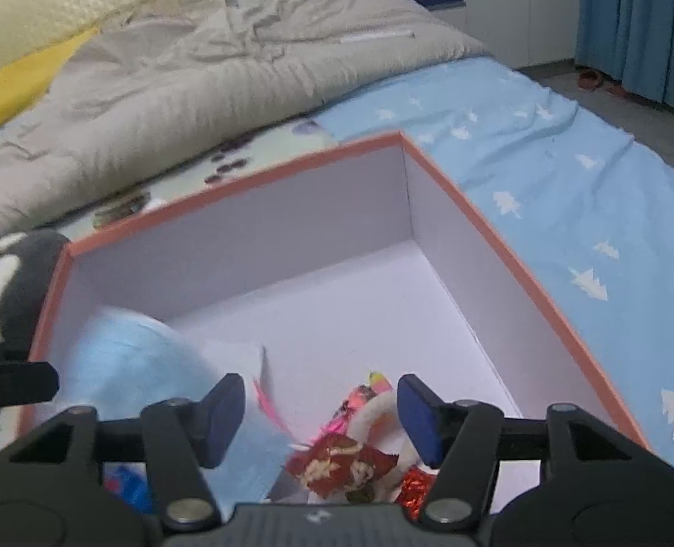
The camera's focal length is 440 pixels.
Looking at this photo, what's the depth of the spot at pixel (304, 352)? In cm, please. Around 35.6 cm.
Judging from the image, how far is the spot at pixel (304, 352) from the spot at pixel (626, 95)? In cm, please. Somewhere around 219.0 cm.
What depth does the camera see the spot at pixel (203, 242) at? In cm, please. 36.7 cm or so.
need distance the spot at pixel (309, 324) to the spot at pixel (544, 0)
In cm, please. ~204.4 cm
